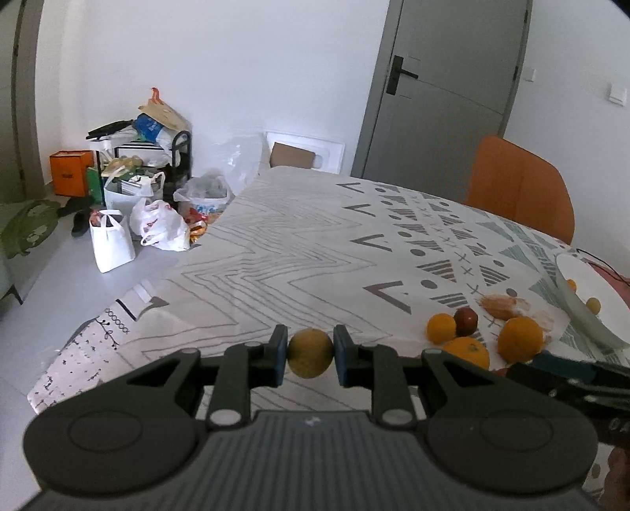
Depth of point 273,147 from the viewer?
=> It's 1597 mm away.
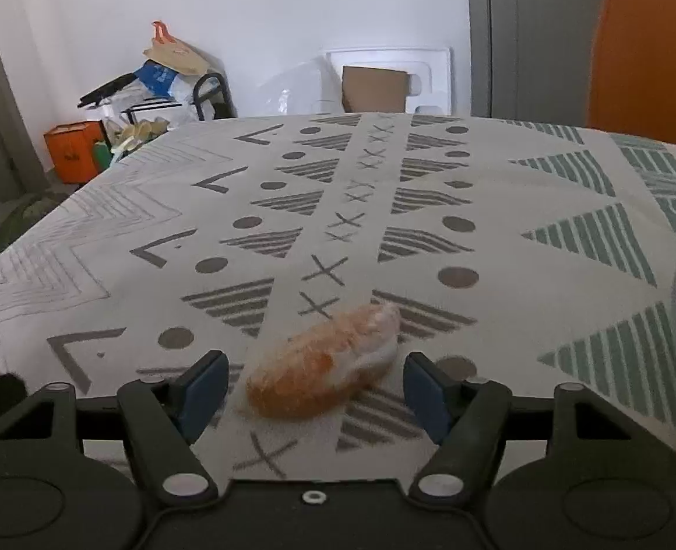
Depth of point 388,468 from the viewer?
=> It's 142 mm away.
